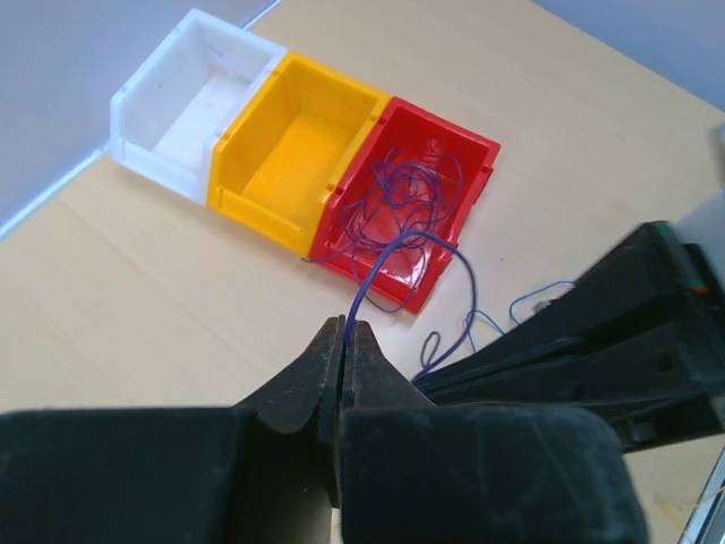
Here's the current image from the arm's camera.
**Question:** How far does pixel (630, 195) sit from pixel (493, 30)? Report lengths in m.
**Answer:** That's roughly 0.279 meters.

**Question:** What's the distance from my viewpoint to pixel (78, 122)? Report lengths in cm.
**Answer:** Estimated at 45.9 centimeters.

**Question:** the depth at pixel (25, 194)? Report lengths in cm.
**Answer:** Close to 46.3 centimeters.

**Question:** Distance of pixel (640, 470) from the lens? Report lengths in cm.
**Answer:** Looks like 41.4 centimeters.

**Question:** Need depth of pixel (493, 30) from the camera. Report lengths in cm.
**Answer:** That's 58.1 centimeters.

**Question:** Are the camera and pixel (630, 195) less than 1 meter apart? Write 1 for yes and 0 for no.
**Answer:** 1

